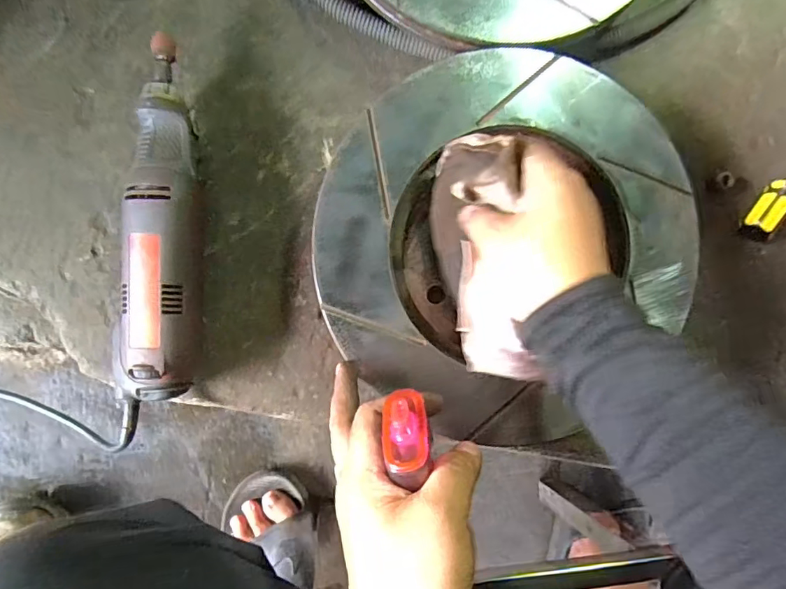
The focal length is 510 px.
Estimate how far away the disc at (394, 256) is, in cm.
35.5
